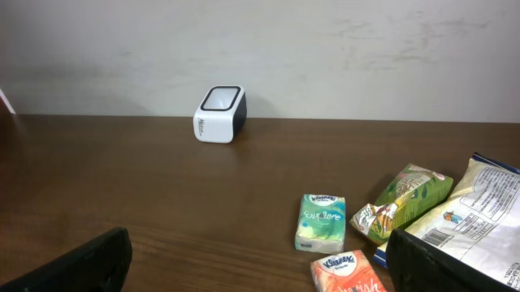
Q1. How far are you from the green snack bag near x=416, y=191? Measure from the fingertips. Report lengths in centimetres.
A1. About 26.1 centimetres

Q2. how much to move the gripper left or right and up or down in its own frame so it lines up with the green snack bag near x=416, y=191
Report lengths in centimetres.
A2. Right 17.4 centimetres, down 9.5 centimetres

